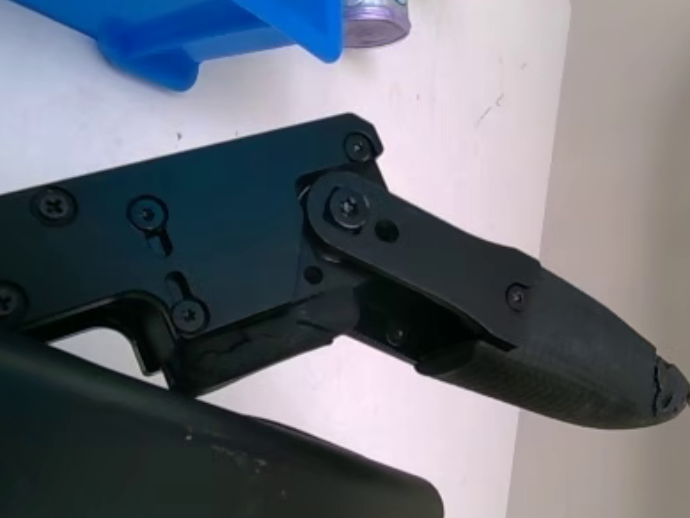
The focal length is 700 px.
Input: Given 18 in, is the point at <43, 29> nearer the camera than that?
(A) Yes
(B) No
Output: A
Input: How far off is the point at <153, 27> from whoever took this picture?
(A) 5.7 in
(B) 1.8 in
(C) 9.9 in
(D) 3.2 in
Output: C
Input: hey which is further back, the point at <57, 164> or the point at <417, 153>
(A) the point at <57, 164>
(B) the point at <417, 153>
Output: B
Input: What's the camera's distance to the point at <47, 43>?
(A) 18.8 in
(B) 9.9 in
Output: B
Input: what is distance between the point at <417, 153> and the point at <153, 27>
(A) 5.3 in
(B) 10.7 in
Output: B
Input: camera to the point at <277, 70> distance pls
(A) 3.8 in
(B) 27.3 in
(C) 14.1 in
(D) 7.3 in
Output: C
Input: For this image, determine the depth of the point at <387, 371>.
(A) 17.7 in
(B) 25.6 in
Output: A
